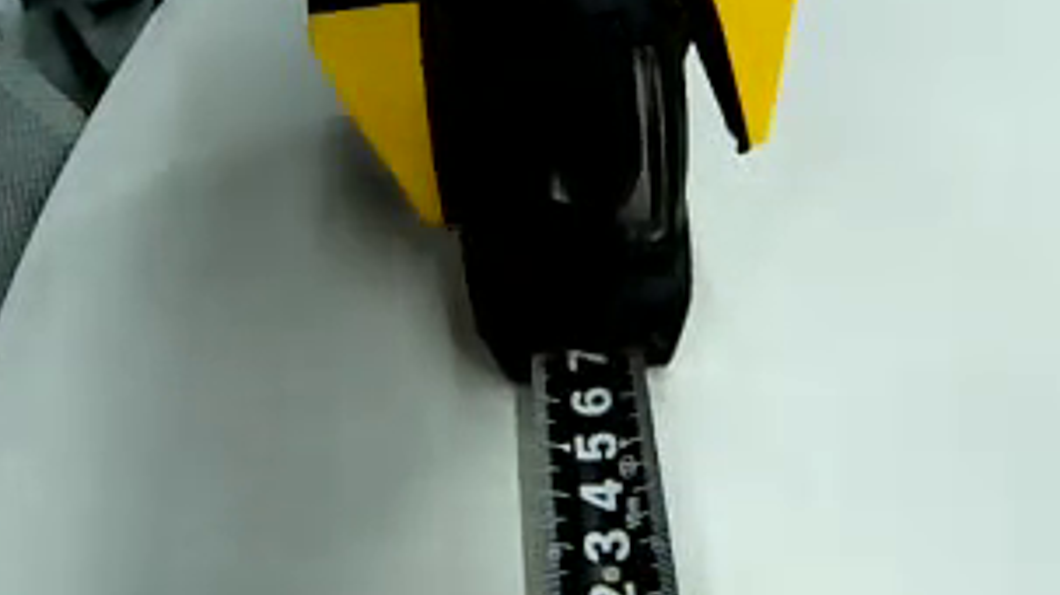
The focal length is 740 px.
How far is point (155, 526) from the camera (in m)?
0.142
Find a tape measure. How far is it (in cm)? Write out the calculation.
Location: (603, 575)
Edges: (537, 546), (665, 527)
Apparent span = sqrt((665 - 537)^2 + (546 - 527)^2) = 129 px
Real span: about 2.3 cm
Distance from the camera = focal length * real span / apparent span = 740 * 2.3 / 129 = 13.2 cm
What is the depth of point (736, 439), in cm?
15.6
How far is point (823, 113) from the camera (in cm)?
22.1
